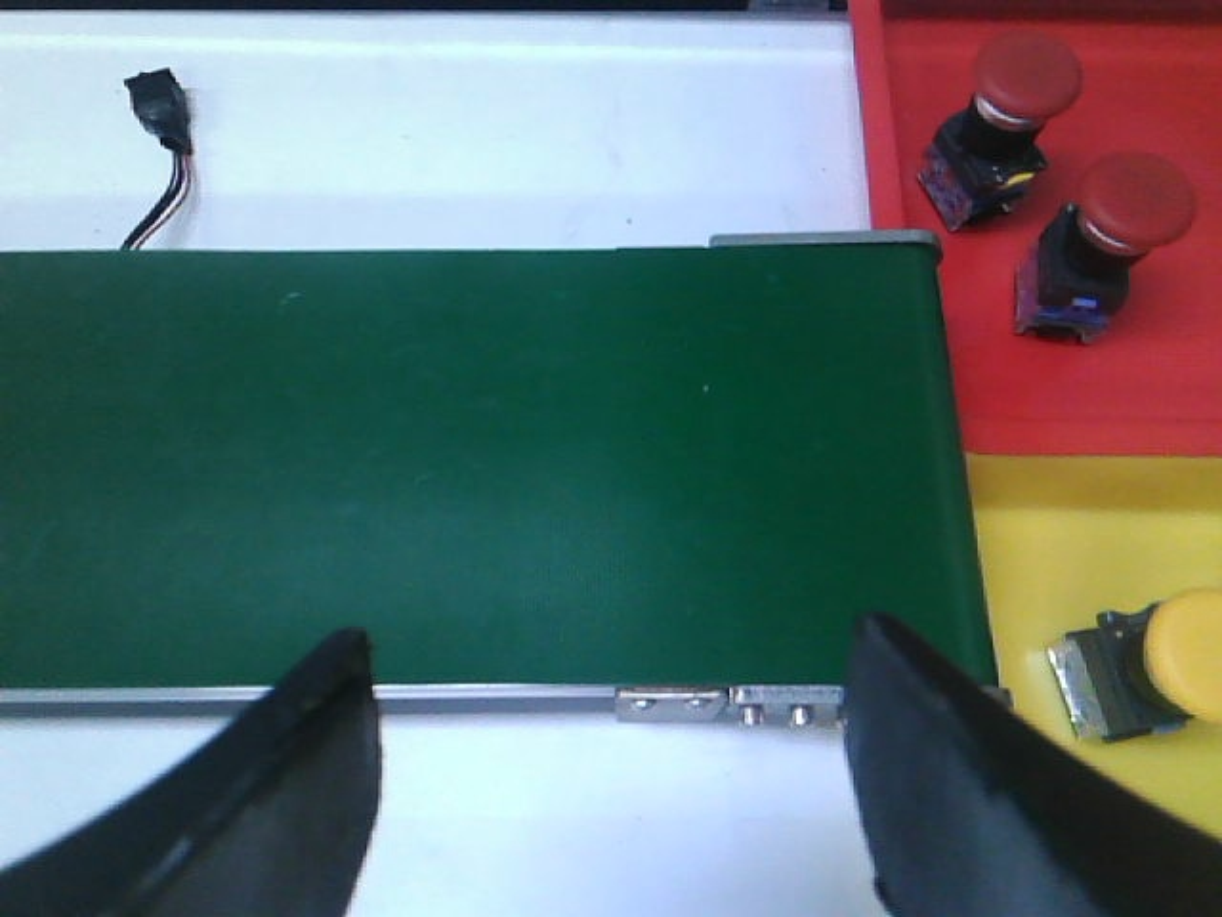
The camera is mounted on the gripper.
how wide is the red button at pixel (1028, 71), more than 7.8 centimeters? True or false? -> False.
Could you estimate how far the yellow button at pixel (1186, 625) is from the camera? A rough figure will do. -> 26 centimeters, roughly.
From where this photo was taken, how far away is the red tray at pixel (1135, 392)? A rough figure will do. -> About 37 centimeters from the camera.
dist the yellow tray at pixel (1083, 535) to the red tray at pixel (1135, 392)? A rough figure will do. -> Just about 6 centimeters.
